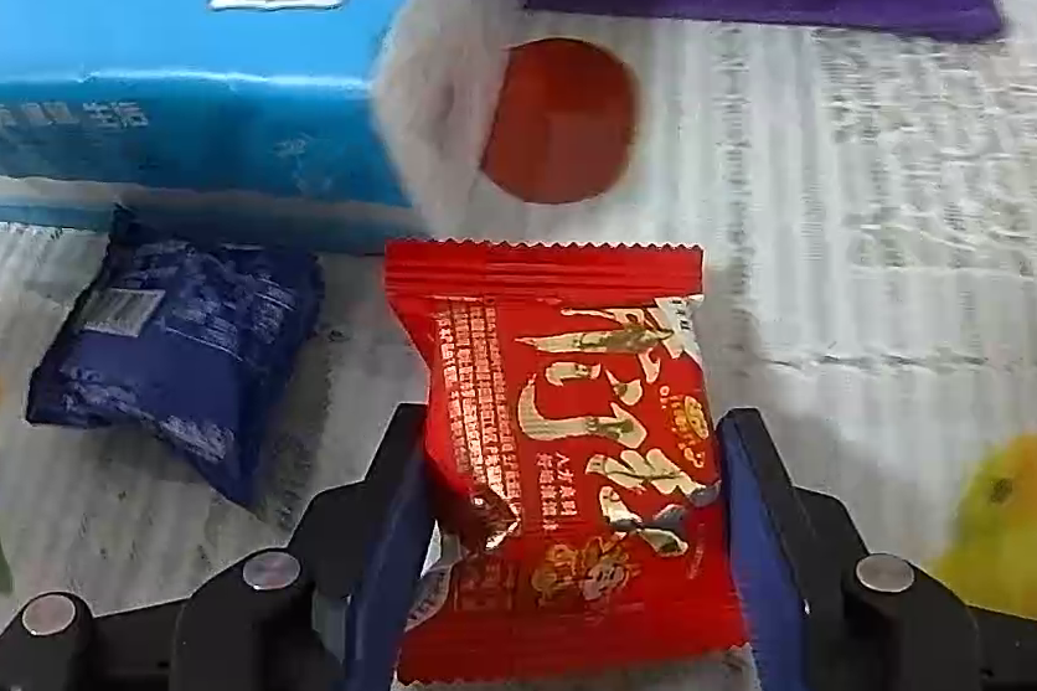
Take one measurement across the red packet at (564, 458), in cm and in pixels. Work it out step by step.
Physical size ≈ 4.1 cm
Edges: (428, 463), (719, 453)
Apparent size = sqrt((719 - 428)^2 + (463 - 453)^2) = 291 px
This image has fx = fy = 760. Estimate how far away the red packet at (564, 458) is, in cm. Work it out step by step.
Distance from the camera = focal length * physical size / apparent size = 760 * 4.1 / 291 = 10.7 cm
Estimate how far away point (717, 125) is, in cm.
17.2
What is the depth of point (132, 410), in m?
0.12
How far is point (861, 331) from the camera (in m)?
0.14
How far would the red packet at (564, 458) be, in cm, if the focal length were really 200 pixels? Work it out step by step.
Distance from the camera = focal length * physical size / apparent size = 200 * 4.1 / 291 = 2.8 cm
